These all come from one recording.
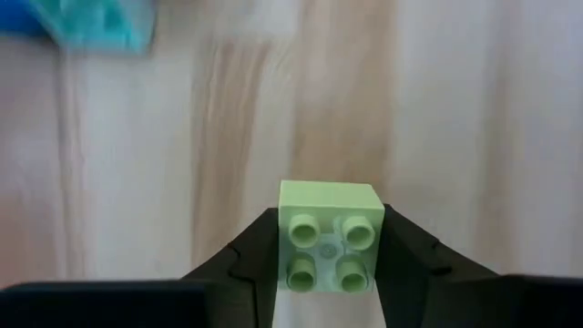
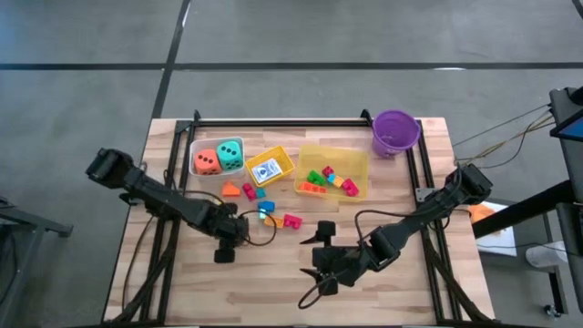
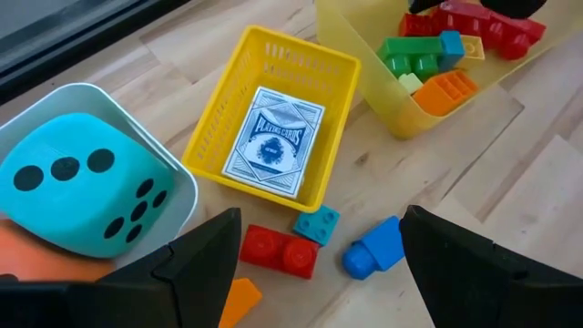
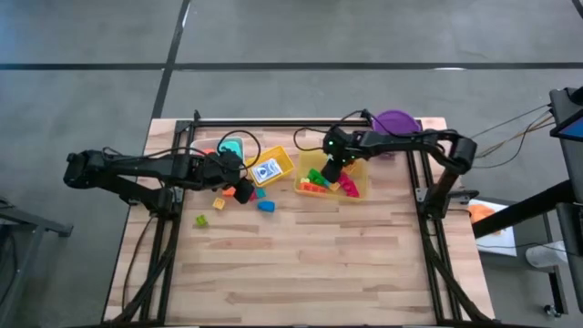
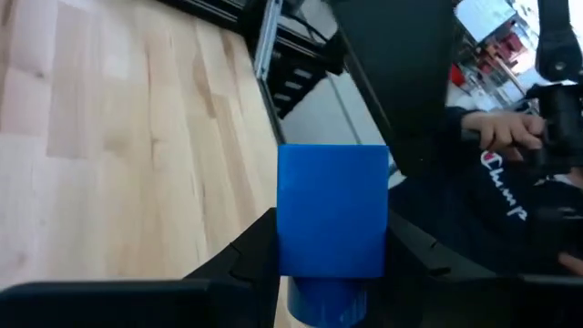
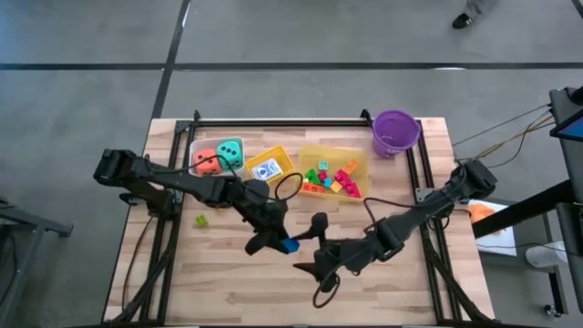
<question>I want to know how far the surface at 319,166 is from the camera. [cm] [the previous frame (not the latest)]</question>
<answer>8.2 cm</answer>
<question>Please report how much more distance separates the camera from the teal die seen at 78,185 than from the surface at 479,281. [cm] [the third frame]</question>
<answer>12.0 cm</answer>
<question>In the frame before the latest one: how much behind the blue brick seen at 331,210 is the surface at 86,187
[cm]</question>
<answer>17.9 cm</answer>
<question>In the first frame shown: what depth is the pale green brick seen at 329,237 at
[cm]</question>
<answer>8.9 cm</answer>
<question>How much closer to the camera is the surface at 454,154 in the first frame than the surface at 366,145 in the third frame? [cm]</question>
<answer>17.5 cm</answer>
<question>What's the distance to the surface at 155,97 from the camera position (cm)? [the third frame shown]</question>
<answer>30.5 cm</answer>
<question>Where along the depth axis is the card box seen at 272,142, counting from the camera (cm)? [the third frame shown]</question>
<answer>25.7 cm</answer>
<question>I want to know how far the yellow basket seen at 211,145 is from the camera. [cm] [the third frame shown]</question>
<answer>25.8 cm</answer>
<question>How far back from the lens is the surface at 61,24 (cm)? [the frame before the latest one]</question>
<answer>33.2 cm</answer>
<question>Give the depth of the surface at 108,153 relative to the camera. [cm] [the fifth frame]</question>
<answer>29.0 cm</answer>
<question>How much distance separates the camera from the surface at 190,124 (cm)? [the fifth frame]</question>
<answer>37.2 cm</answer>
